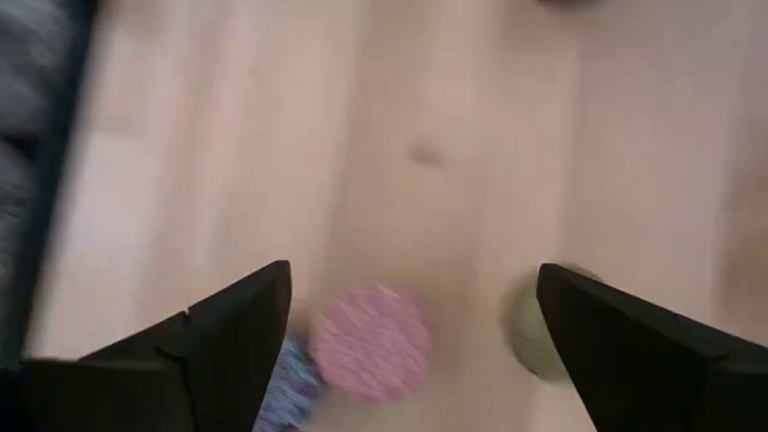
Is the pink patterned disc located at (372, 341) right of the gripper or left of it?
left
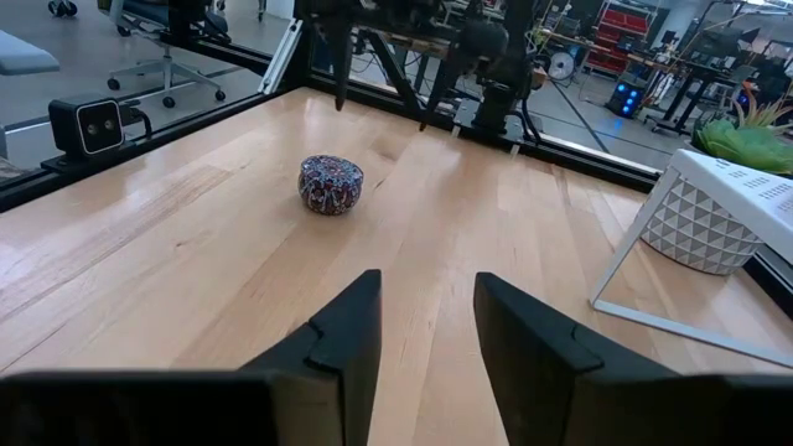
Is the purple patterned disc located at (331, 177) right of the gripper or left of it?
left
